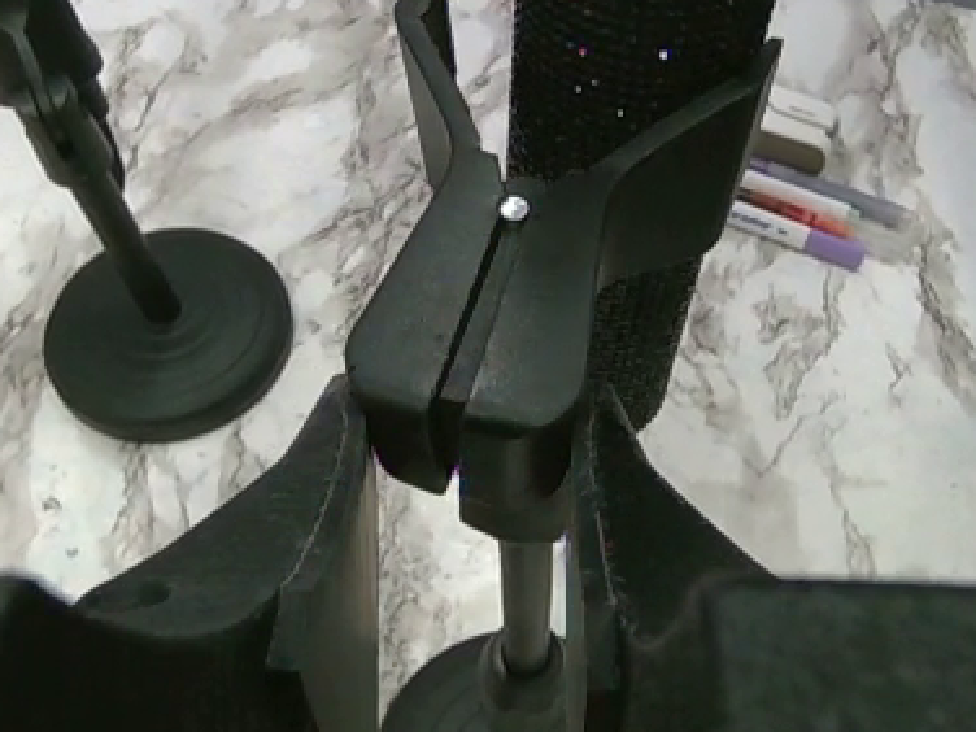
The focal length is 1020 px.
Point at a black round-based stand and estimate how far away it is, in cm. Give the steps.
Position in the image: (149, 380)
Opposite edges: (55, 385), (284, 287)
Span in the image = √((284 − 55)² + (385 − 287)²) = 249 px
Real span ≈ 11.0 cm
Distance = focal length × real span ÷ span in the image = 1020 × 11.0 ÷ 249 = 45.1 cm
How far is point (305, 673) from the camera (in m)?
0.078
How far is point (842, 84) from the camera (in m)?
0.611
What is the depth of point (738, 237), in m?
0.538
